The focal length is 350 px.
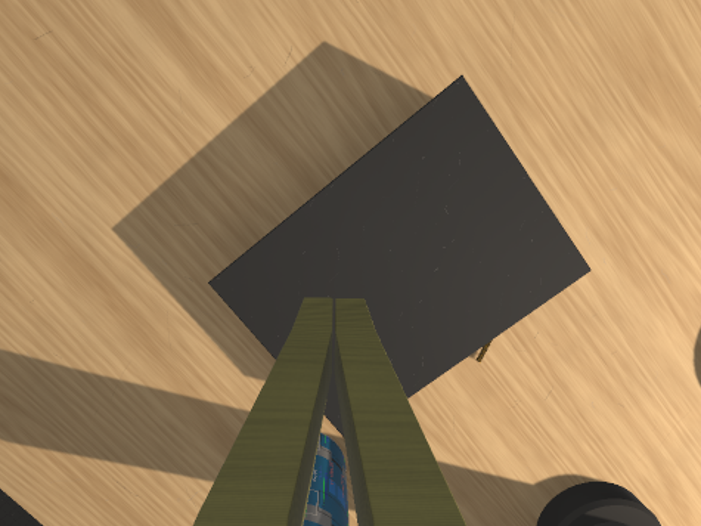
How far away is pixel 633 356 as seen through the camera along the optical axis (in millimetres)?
277

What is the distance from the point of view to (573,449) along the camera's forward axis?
0.288 meters

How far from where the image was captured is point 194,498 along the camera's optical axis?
27.6cm

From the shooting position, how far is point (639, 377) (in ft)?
0.921

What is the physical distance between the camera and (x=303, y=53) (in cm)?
22.8

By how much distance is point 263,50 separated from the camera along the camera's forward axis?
0.226 metres

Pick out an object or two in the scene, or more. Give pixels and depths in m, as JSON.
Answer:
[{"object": "box", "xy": [413, 246], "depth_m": 0.206}]

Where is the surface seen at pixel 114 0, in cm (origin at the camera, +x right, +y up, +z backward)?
(-14.8, 16.2, -21.5)

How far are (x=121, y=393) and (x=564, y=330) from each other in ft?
1.105

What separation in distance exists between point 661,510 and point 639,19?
369mm

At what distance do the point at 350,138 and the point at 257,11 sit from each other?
0.095 m

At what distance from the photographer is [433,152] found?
0.650ft

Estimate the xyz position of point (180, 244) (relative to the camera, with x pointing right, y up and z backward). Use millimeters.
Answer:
(-121, 13, -242)

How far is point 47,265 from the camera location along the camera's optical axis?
0.238 m
